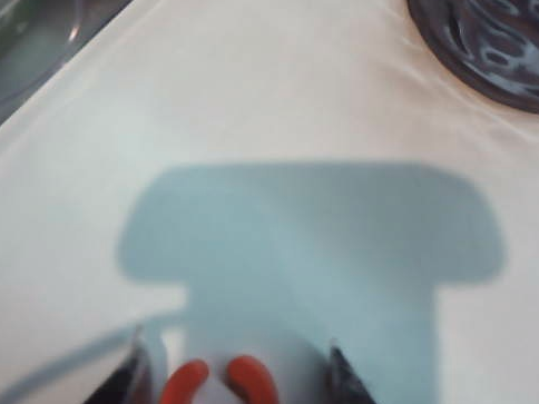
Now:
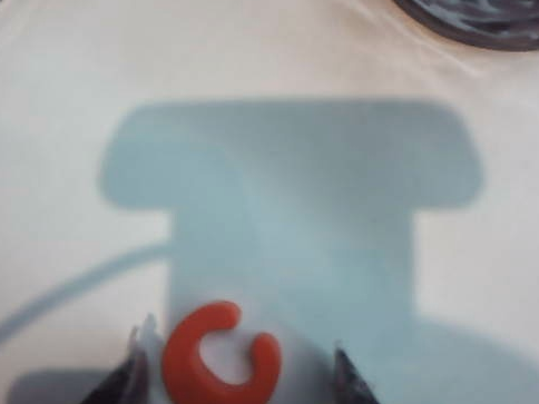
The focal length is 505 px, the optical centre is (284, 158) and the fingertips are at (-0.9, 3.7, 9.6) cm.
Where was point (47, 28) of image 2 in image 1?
[108, 87]
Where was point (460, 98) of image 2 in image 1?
[513, 162]
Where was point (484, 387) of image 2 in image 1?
out of view
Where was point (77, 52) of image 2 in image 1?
[132, 109]
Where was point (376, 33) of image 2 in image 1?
[430, 98]
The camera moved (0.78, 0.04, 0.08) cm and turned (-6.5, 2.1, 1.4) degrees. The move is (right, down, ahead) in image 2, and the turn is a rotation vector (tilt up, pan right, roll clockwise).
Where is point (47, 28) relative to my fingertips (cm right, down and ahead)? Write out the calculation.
In image 1: (108, 87)
Lens distortion: small
With the camera's turn undone = (108, 87) rotated by (6.5, -2.1, -1.4) degrees = (80, 31)
Shift in x = 80 - 47 = 33 px
Pixels from centre = 80 - 284 = -204 px
Depth = (focal length × move right - pixels from centre × move ahead) / shift = (505 × 0.78 - (-204) × 0.08) / 33 = (393.9 - (-16.32)) / 33 = 410.22 / 33 = 12.4 cm
Right of the camera = (x - centre x) × depth / focal length = (47 - 284) × 12.4 / 505 = -5.8 cm
Down from the camera = (y - centre y) × depth / focal length = (28 - 158) × 12.4 / 505 = -3.2 cm
Offset = (right, down, depth) - fingertips = (-5.8, -3.2, 12.4) - (-0.9, 3.7, 9.6) = (-4.9, -6.9, 2.8) cm
Between the fingers? no
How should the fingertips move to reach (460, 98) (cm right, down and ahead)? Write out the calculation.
In image 1: (513, 162)
Lens distortion: small
With the camera's turn undone = (513, 162) rotated by (6.5, -2.1, -1.4) degrees = (492, 100)
Shift in x = 492 - 460 = 32 px
Pixels from centre = 492 - 284 = 208 px
Depth = (focal length × move right - pixels from centre × move ahead) / shift = (505 × 0.78 - 208 × 0.08) / 32 = (393.9 - 16.64) / 32 = 377.26 / 32 = 11.8 cm
Right of the camera = (x - centre x) × depth / focal length = (460 - 284) × 11.8 / 505 = 4.1 cm
Down from the camera = (y - centre y) × depth / focal length = (98 - 158) × 11.8 / 505 = -1.4 cm
Offset = (right, down, depth) - fingertips = (4.1, -1.4, 11.8) - (-0.9, 3.7, 9.6) = (5.0, -5.1, 2.2) cm
Between the fingers? no
